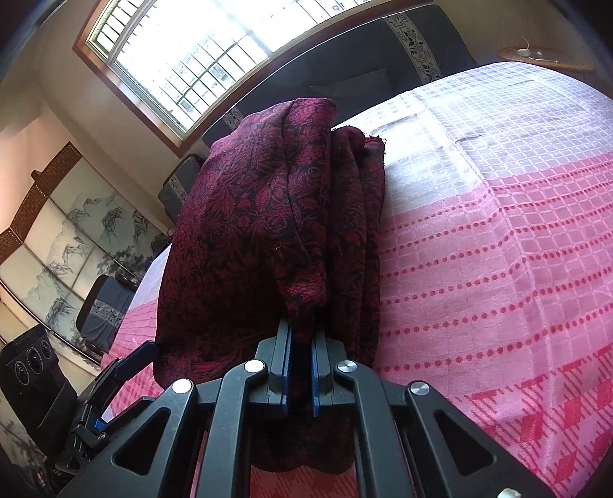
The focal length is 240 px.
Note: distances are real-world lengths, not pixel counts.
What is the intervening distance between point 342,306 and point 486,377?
0.086m

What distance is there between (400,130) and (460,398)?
307 millimetres

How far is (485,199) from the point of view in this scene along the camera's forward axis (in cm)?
13.6

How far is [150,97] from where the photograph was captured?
1.222 meters

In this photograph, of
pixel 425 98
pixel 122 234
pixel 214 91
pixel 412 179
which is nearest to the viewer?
pixel 412 179

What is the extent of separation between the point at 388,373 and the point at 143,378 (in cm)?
39.0

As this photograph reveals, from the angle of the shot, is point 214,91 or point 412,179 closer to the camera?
point 412,179

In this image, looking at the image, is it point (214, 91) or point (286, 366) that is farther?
point (214, 91)

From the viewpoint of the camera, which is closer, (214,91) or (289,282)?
(289,282)

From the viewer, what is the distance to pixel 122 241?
1.582 metres

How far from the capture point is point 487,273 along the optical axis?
0.364 feet

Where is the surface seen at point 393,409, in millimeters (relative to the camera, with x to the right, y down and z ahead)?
(28, 48, 63)

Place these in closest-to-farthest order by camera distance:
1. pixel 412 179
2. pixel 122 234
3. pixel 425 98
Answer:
pixel 412 179
pixel 425 98
pixel 122 234

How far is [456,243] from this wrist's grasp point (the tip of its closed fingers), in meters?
0.108

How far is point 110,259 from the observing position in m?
1.501

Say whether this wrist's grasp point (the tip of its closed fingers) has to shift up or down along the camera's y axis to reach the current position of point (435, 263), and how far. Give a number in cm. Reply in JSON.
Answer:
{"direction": "up", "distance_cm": 3.5}

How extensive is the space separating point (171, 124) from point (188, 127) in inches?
6.03

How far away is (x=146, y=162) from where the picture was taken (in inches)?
59.18

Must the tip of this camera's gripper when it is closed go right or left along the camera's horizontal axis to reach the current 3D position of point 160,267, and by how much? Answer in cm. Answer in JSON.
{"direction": "left", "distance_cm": 45.1}

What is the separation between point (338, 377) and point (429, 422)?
3.6cm

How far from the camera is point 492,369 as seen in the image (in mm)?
82

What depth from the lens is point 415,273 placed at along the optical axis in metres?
0.144

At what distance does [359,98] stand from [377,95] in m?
0.082

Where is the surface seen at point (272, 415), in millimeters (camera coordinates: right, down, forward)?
(-12, 52, 69)

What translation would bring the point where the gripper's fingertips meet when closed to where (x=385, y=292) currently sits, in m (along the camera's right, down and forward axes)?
(0.049, -0.017, 0.020)

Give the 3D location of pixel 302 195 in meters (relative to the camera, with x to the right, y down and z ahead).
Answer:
(-0.003, -0.035, 0.123)

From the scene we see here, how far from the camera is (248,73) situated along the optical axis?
1115mm
